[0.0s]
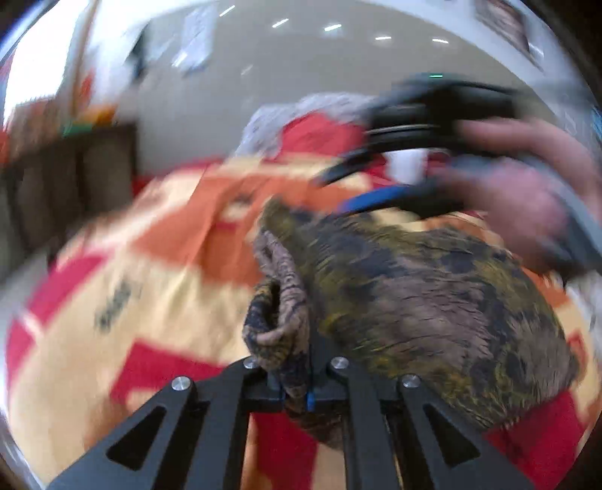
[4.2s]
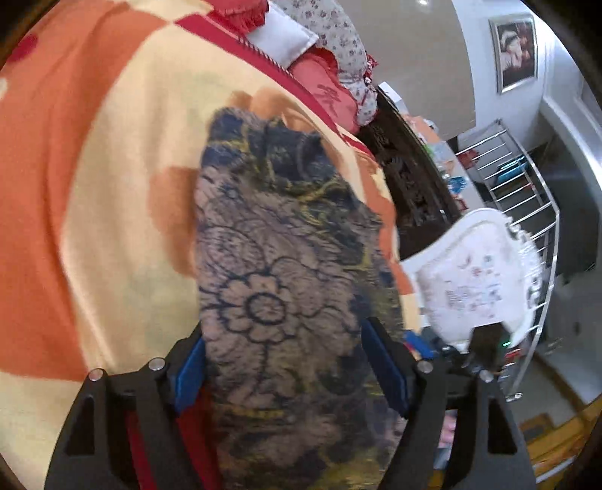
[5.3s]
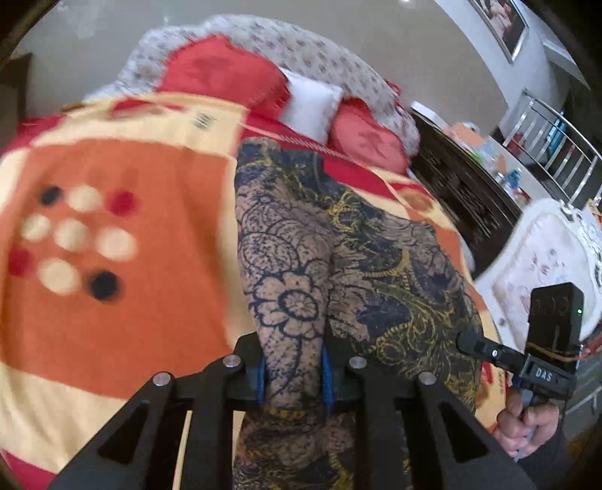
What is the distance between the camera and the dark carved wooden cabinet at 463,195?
~89.3 centimetres.
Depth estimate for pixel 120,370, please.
~11.1 centimetres.
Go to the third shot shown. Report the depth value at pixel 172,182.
~19.1 centimetres.
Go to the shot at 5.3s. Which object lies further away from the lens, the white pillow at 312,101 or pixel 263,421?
The white pillow at 312,101.
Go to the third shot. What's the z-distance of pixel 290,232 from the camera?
~11.5 centimetres.
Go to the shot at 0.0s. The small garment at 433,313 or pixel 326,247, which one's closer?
The small garment at 433,313.
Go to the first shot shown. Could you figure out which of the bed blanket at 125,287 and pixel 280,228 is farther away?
Pixel 280,228.
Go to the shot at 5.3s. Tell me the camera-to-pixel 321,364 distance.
~8.7 centimetres.
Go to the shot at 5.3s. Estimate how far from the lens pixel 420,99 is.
~105.4 centimetres.
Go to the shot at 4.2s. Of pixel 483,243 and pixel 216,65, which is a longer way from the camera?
Pixel 483,243.
